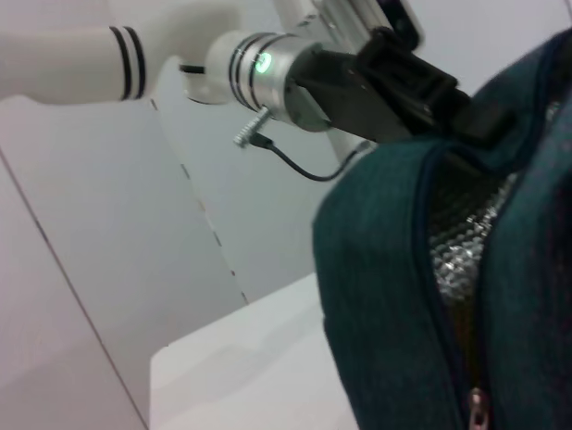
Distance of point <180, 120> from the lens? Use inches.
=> approximately 54.2 in
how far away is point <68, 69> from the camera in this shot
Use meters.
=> approximately 0.450 m
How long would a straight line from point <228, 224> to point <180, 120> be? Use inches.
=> approximately 11.1 in
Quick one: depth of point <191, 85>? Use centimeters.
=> approximately 50.2 cm
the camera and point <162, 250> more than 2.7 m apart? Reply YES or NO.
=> NO
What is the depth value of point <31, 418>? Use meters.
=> approximately 1.391 m
